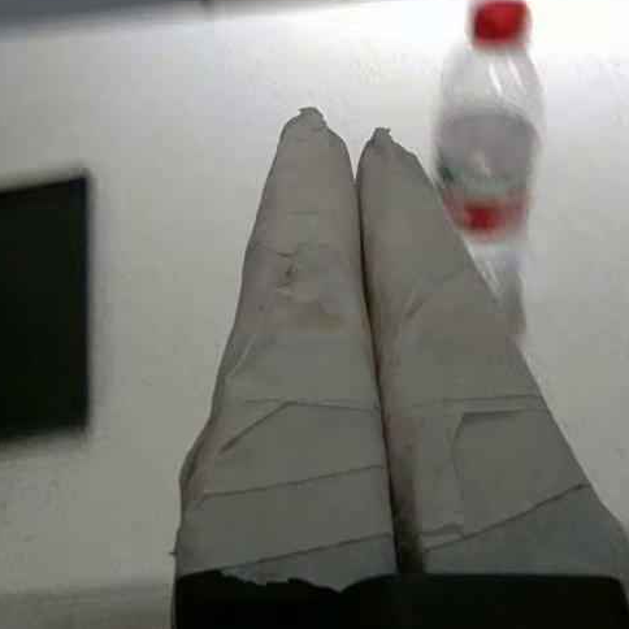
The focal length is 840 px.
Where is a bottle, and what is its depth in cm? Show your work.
Location: (493, 87)
Opposite edges: (437, 151), (533, 162)
Size in the image = √((533 − 437)² + (162 − 151)²) = 97 px
Physical size ≈ 5.4 cm
Distance = focal length × physical size / size in the image = 840 × 5.4 / 97 = 46.8 cm
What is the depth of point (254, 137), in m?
0.704
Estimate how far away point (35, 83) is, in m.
0.787
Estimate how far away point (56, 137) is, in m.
0.729
